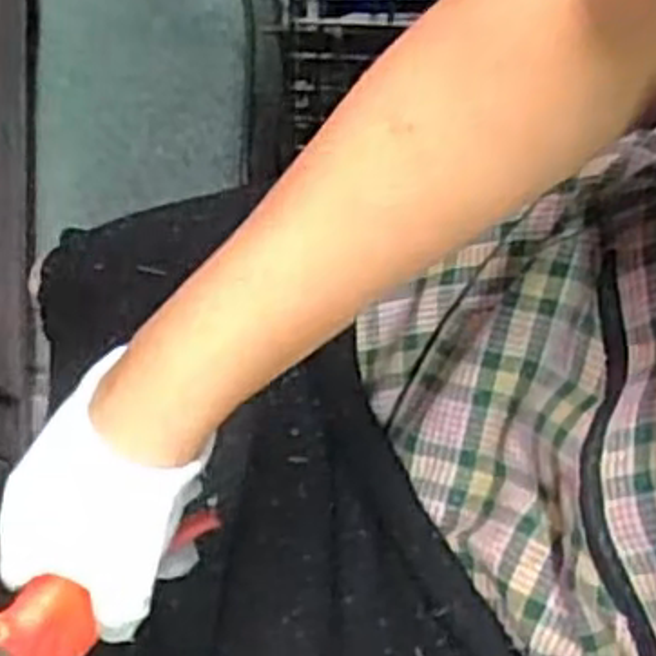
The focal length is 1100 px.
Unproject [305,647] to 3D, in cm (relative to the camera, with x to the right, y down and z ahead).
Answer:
(-1.1, 15.8, 54.1)

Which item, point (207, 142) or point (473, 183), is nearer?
point (473, 183)

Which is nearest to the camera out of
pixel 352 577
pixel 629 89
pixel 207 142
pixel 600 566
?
pixel 629 89

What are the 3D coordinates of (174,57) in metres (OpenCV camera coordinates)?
(-0.176, -0.312, 1.274)

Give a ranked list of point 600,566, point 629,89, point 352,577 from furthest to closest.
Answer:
point 352,577
point 600,566
point 629,89

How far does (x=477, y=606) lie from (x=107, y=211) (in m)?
0.81

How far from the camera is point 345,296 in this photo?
0.41m

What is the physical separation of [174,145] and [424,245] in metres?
0.89

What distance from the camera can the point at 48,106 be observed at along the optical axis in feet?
4.06

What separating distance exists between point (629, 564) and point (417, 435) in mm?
137

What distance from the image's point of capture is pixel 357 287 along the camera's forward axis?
1.346ft

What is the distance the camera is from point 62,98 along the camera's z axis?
1.25 metres

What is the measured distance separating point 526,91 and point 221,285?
129 millimetres

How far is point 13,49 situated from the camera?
1057mm

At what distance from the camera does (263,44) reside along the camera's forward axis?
1.31m

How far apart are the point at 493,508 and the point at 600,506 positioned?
0.09 metres

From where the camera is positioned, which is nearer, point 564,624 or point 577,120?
point 577,120

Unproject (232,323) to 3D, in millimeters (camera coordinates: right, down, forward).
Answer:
(-34, -2, 396)

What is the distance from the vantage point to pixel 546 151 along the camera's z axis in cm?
40.0

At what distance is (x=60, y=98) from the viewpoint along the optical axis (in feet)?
4.09

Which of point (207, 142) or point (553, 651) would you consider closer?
point (553, 651)

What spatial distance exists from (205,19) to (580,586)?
1.01 meters

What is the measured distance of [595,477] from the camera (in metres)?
0.43
